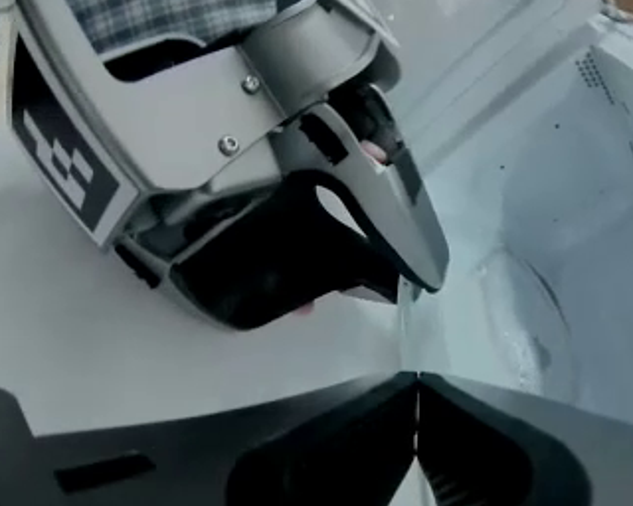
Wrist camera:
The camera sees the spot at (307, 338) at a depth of 17.9 centimeters.
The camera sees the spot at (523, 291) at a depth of 25.8 centimeters.
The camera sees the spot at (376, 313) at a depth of 21.3 centimeters.
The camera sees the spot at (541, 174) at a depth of 23.4 centimeters.
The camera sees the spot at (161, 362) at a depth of 13.6 centimeters.
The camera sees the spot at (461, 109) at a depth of 19.5 centimeters.
